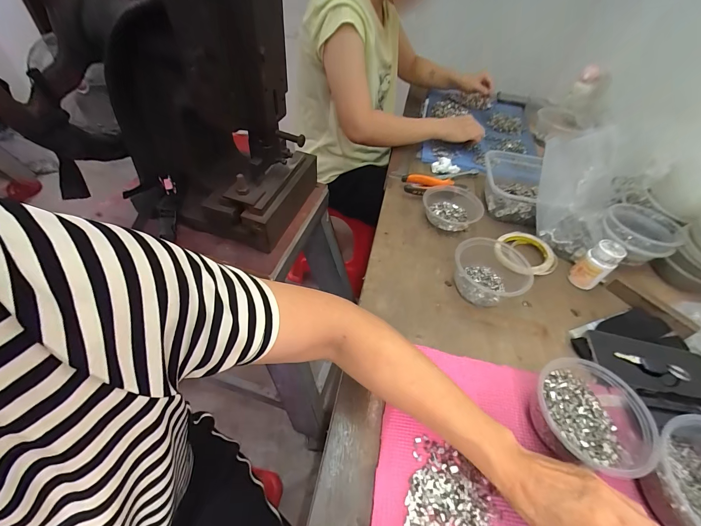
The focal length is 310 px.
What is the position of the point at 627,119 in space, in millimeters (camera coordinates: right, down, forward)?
(848, -440, 943)

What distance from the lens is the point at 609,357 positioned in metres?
0.433

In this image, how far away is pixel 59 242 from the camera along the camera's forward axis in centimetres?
15.3

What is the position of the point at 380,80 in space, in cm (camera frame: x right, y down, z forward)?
(8.5, -50.8, 86.0)

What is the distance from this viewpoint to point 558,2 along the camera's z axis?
3.413 ft

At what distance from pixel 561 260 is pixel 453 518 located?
46.2cm

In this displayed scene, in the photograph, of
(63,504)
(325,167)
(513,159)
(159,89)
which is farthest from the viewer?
(325,167)

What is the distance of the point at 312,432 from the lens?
943 mm

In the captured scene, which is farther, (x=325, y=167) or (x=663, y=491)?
(x=325, y=167)

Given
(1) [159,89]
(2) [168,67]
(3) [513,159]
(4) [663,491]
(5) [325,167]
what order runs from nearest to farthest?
(4) [663,491] → (2) [168,67] → (1) [159,89] → (3) [513,159] → (5) [325,167]

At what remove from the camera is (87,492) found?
180 mm

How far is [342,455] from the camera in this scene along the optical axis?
0.344 metres

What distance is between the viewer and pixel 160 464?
21.4 centimetres

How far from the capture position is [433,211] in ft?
1.994

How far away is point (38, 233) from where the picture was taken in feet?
0.491

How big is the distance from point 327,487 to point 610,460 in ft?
0.958

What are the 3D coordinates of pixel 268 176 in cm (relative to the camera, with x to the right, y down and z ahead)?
(-16.0, -16.9, 60.1)

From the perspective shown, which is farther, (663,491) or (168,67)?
(168,67)

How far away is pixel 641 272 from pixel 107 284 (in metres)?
0.767

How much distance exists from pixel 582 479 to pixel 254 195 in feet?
1.808

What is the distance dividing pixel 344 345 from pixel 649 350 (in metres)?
0.441

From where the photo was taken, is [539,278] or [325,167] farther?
[325,167]

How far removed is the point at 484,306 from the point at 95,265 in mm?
477
